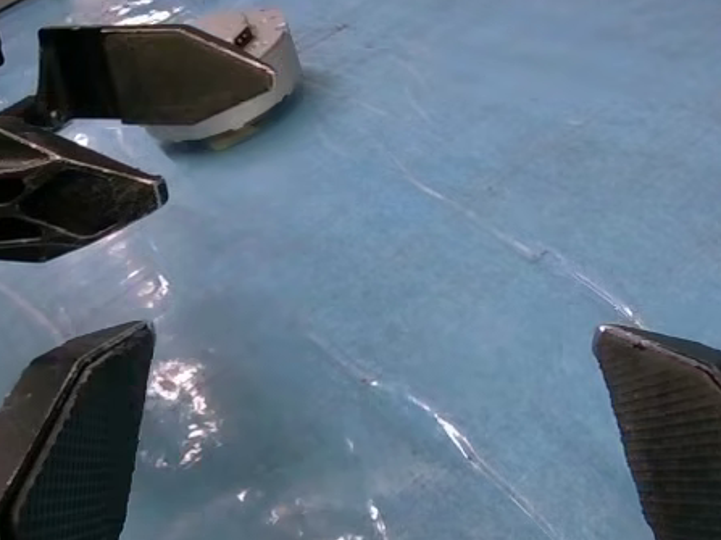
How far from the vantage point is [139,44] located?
17.1 centimetres

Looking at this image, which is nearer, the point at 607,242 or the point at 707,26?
the point at 607,242

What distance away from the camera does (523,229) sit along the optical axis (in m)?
0.22

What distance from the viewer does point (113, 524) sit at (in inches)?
3.18

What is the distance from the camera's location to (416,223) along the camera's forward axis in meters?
0.23

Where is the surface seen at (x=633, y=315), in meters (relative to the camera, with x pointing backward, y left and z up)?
(-0.180, -0.074, -0.013)

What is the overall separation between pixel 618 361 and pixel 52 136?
10.7cm

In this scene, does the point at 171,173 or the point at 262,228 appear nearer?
the point at 262,228

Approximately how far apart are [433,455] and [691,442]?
3.44 inches

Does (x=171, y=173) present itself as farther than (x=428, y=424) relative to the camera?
Yes

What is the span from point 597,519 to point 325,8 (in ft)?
1.26

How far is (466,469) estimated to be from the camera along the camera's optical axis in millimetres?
157

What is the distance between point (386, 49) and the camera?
35.6 centimetres

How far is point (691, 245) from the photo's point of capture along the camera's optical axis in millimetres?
194

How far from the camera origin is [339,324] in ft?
0.67

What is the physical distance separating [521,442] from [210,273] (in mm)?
135

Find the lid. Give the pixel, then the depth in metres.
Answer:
(265, 41), 0.306 metres

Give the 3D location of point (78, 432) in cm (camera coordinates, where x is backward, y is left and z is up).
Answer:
(-7.0, 3.2, -1.9)
